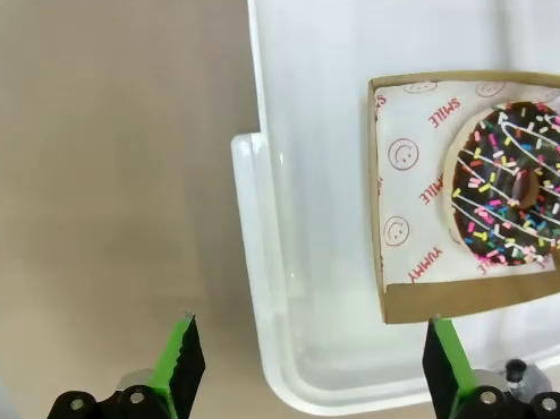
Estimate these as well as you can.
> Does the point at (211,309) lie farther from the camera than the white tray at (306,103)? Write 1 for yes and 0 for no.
1
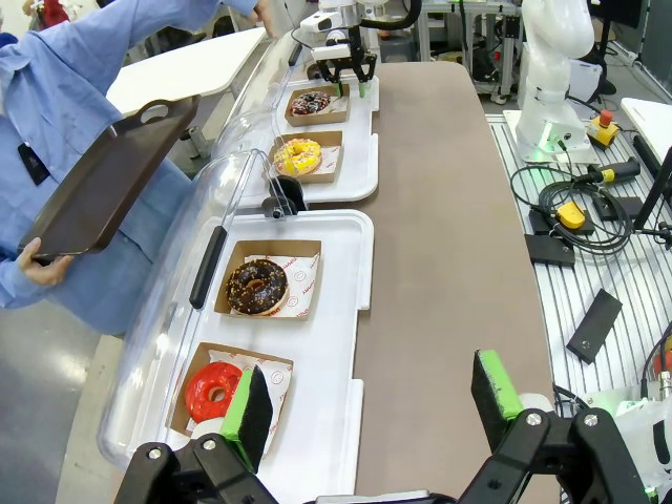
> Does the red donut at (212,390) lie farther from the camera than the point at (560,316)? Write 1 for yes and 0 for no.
0
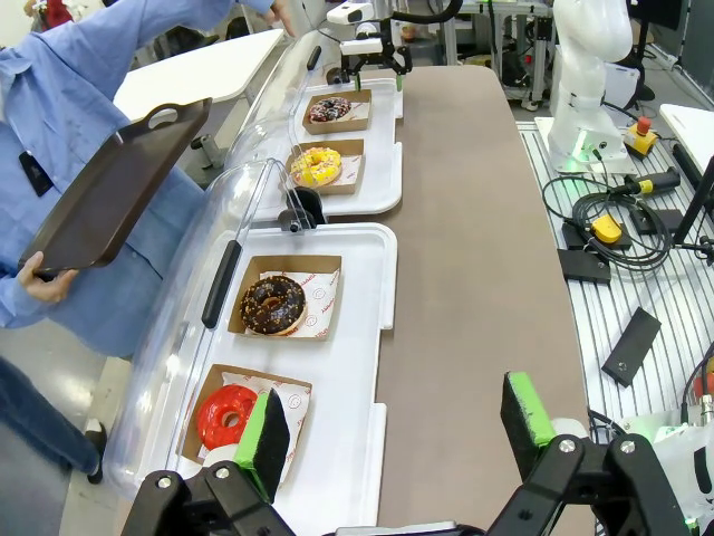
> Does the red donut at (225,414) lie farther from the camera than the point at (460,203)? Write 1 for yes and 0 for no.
0
